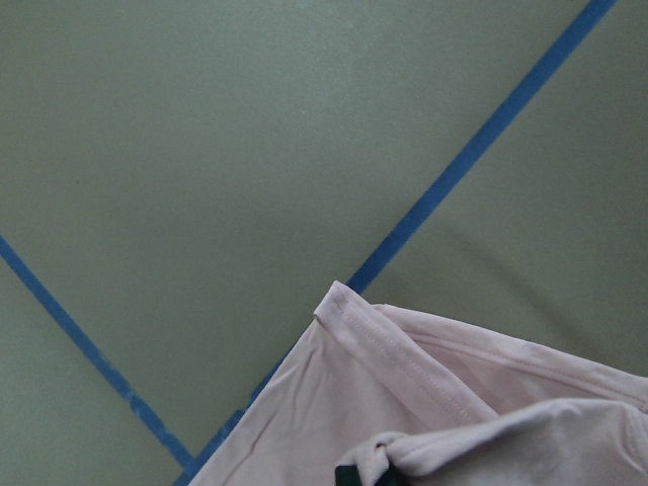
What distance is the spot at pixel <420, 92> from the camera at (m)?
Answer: 0.257 metres
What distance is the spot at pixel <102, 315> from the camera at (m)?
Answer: 0.304 metres
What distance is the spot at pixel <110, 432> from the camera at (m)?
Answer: 0.297 metres
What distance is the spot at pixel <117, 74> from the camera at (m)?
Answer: 0.313 metres
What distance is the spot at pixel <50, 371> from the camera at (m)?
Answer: 0.313 metres
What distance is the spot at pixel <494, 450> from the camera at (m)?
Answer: 0.184 metres
